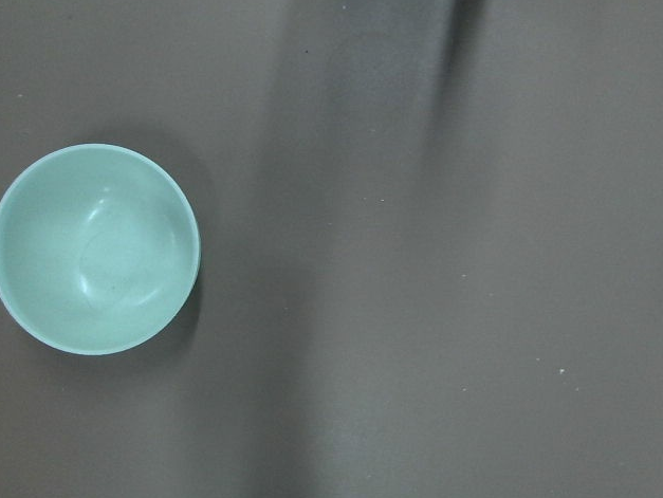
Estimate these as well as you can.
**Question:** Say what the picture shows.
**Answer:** An empty, pale green bowl sits on a plain grey surface, seen from above.

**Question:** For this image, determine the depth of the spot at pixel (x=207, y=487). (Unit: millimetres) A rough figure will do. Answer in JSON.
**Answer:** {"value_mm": 362}

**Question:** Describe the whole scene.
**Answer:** The view looks down on a smooth, dark grey surface with soft shadows and a few tiny pale specks. A round, mint-green bowl with nothing in it sits at the left, and the rest of the surface is clear.

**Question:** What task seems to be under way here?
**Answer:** No clear task is visible.

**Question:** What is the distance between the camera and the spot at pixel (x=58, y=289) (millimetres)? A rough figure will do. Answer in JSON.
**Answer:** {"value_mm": 348}

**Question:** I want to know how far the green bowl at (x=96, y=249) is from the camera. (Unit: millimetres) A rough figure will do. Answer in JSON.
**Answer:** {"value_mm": 362}

